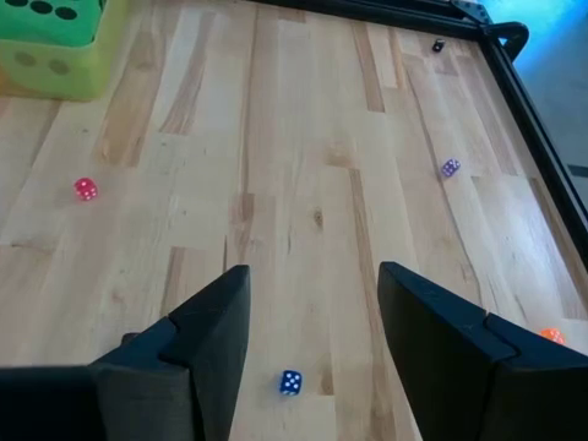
Tell me the distance from the viewpoint to the spot at 452,344. 70 mm
Tell me the distance from the viewpoint to the small blue die at 290,382. 275 mm
Tell me the distance from the viewpoint to the spot at 300,327. 312 mm
Tell me the distance from the viewpoint to the spot at 332,158. 421 mm
Tell me the distance from the viewpoint to the spot at 43,163. 346 mm
Tell me the distance from the viewpoint to the spot at 4,90. 373 mm
what's the real distance the spot at 452,344 to the small blue die at 290,382 226 mm
